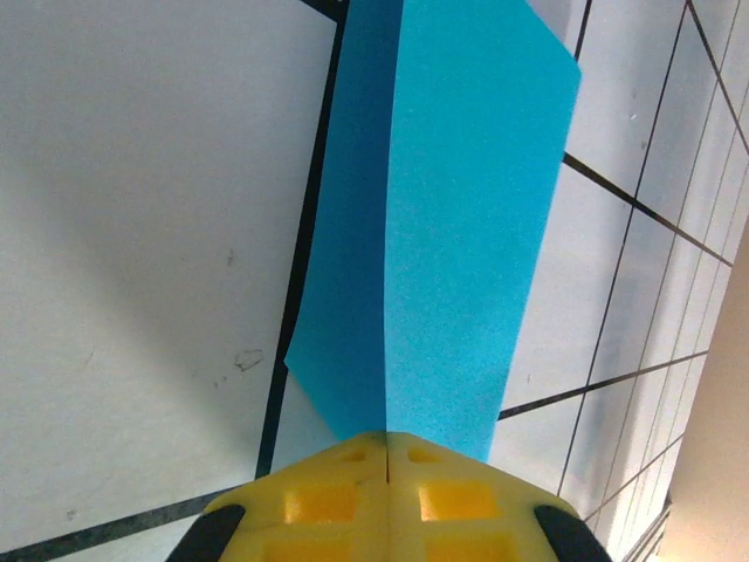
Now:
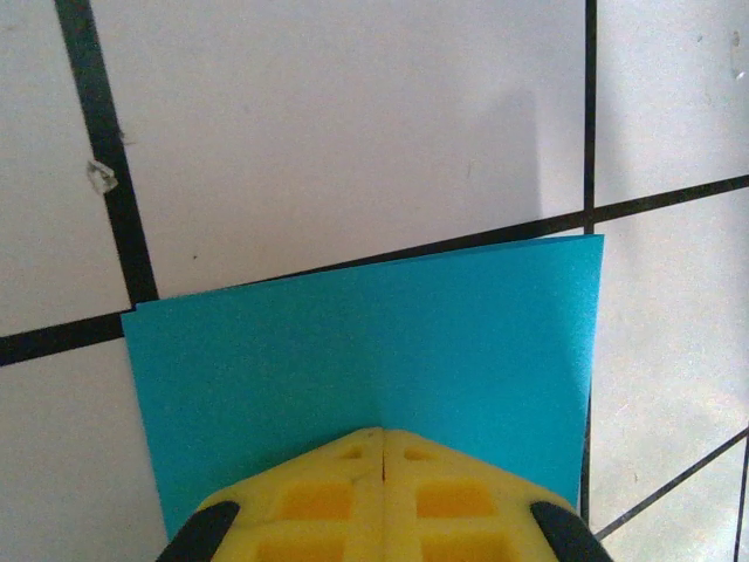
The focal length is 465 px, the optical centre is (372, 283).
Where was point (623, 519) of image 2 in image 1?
[514, 411]
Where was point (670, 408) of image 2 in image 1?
[556, 335]
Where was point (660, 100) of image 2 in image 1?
[599, 101]
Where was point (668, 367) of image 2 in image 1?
[562, 300]
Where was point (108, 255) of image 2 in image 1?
out of view
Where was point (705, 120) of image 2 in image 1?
[613, 133]
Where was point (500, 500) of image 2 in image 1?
on the gripper
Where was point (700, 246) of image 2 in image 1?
[594, 221]
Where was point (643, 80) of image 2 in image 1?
[595, 81]
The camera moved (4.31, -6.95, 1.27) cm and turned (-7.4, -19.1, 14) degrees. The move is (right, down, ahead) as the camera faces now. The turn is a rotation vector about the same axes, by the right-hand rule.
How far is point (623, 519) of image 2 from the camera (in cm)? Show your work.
Match in image 1: (514, 411)
Lens distortion: small
Corrected for the turn = (514, 411) rotated by (7.4, 19.1, -14) degrees = (729, 301)
Parallax in y = 301 − 519 = -218 px
Pixels from centre = 301 − 283 = 18 px
Depth = (focal length × move down − pixels from centre × move ahead) ÷ parallax = (465 × (-6.95) − 18 × 1.27) ÷ (-218) = (-3231.75 − 22.86) ÷ (-218) = -3254.61 ÷ (-218) = 14.9 cm
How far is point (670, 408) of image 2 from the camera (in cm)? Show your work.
Match in image 1: (556, 335)
Lens distortion: small
Corrected for the turn = (556, 335) rotated by (7.4, 19.1, -14) degrees = (772, 201)
Parallax in y = 201 − 408 = -207 px
Pixels from centre = 201 − 283 = -82 px
Depth = (focal length × move down − pixels from centre × move ahead) ÷ parallax = (465 × (-6.95) − (-82) × 1.27) ÷ (-207) = (-3231.75 − (-104.14)) ÷ (-207) = -3127.61 ÷ (-207) = 15.1 cm
